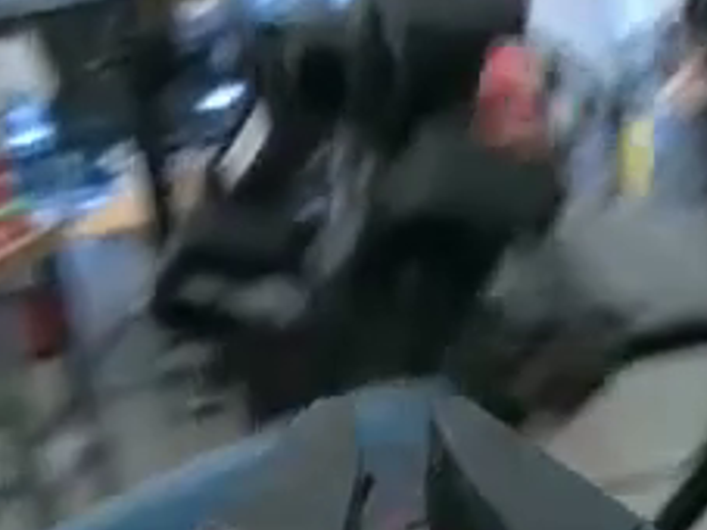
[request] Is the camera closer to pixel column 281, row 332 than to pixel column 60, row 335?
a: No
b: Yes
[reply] b
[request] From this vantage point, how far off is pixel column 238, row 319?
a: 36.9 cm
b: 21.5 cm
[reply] a
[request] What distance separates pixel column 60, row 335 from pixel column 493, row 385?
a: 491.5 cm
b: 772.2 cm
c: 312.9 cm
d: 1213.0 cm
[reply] c
